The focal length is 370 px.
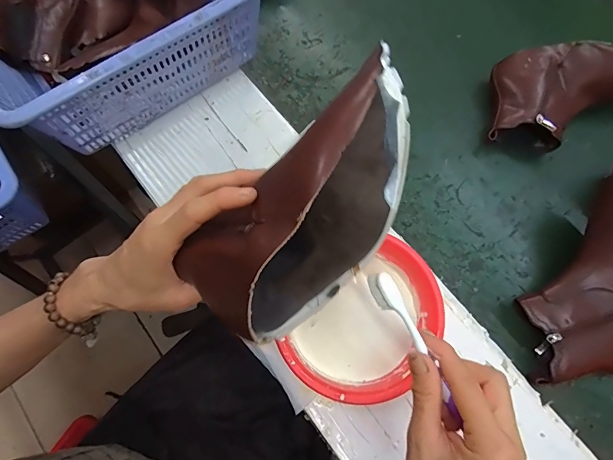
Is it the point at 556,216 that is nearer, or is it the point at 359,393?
the point at 359,393

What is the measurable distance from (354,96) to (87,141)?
0.426m

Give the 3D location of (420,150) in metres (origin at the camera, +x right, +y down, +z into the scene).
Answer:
(0.189, -0.133, 0.618)

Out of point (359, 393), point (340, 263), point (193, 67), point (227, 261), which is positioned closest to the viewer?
point (227, 261)

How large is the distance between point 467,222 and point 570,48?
0.327 meters

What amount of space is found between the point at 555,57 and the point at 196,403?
741 millimetres

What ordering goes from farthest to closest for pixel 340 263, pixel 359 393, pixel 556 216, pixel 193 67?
pixel 556 216, pixel 193 67, pixel 359 393, pixel 340 263

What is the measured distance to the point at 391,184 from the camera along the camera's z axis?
0.988 ft

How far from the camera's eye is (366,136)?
311 millimetres

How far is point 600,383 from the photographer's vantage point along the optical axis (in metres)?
0.500

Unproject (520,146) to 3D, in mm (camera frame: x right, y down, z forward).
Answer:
(359, -141, 621)

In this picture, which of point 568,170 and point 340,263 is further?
point 568,170

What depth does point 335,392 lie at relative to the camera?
1.297ft

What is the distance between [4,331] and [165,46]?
1.133ft

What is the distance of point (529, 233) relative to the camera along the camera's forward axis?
1.873 feet

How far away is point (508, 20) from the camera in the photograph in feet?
2.397

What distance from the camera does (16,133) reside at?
567 mm

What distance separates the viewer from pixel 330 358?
1.462 ft

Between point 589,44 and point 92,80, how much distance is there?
71.2 cm

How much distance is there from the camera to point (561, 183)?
23.63 inches

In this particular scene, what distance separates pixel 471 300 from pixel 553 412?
0.161 metres

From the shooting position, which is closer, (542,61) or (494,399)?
(494,399)

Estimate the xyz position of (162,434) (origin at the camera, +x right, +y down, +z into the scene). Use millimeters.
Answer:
(-170, 241, 440)
